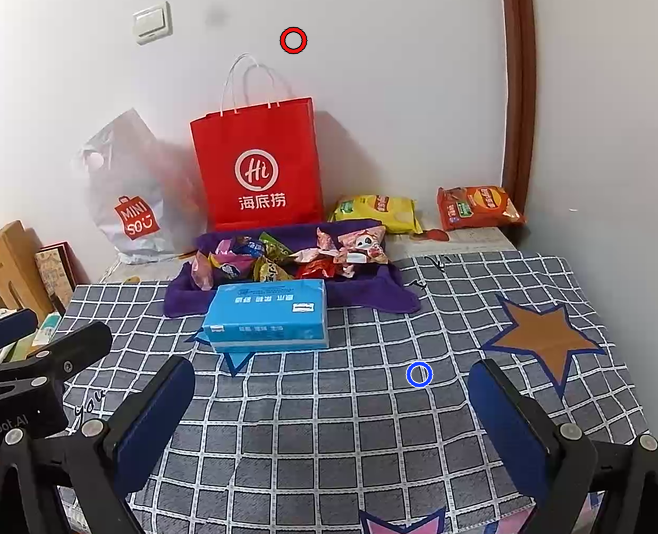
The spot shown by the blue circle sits 359mm from the camera.
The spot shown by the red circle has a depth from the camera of 541mm.
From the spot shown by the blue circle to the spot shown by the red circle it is 641mm.
